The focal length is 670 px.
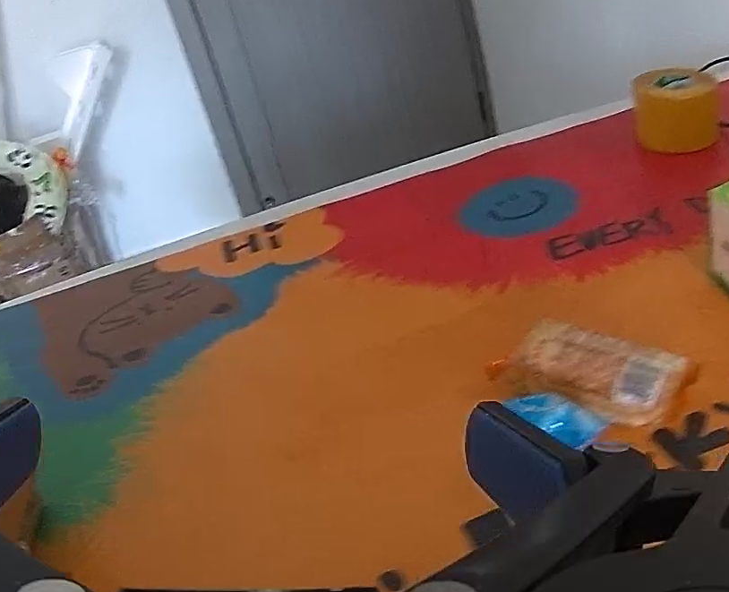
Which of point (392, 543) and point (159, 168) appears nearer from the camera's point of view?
point (392, 543)

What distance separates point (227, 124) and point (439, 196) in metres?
1.47

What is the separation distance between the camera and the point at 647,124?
51.9cm

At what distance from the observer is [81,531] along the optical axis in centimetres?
32.0

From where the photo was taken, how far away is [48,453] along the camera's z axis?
1.239 feet

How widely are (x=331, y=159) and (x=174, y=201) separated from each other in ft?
1.63

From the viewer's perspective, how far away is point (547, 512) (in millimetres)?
78

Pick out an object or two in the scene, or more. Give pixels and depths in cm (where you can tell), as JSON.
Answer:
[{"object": "colourful tabletop", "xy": [320, 443], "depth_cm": 34.7}, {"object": "blue packet", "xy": [553, 419]}, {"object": "orange packet", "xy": [598, 365], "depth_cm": 30.8}]

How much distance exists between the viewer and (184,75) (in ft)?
5.84

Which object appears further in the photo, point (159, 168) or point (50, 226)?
point (159, 168)

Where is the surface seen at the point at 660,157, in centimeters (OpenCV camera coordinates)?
(24.9, -10.8, 51.1)

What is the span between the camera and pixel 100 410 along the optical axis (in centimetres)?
40.6

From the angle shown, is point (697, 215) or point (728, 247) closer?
point (728, 247)

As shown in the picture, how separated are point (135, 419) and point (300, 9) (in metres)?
1.64

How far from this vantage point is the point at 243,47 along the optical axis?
178.3 cm

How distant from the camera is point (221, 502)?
323 mm

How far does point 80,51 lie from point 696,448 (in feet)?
5.86

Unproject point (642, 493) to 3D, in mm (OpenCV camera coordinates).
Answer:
(39, 27, 85)
